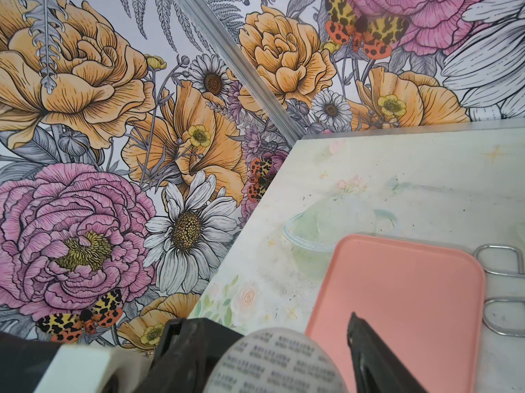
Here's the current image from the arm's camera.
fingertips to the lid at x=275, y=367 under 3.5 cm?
Yes
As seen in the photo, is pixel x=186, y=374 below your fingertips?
Yes
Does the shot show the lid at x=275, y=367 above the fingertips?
No
